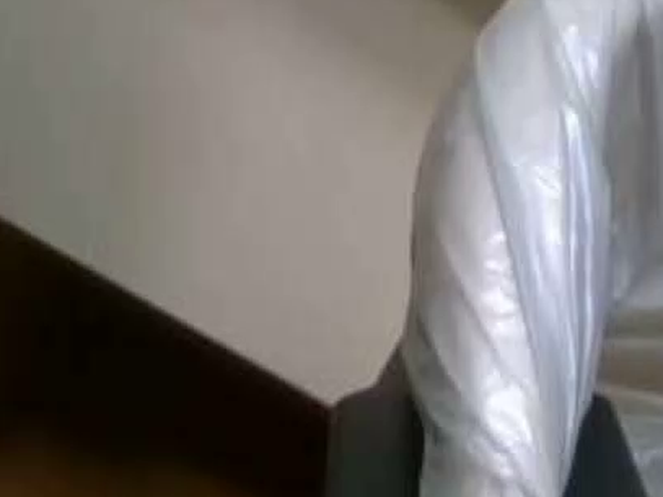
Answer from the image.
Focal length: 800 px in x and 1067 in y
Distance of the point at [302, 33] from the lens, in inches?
10.7
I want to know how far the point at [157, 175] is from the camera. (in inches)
11.5
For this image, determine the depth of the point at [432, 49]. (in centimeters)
26.8
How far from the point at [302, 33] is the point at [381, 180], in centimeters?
4.6
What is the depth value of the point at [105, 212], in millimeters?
300
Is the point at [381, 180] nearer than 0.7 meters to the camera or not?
Yes.
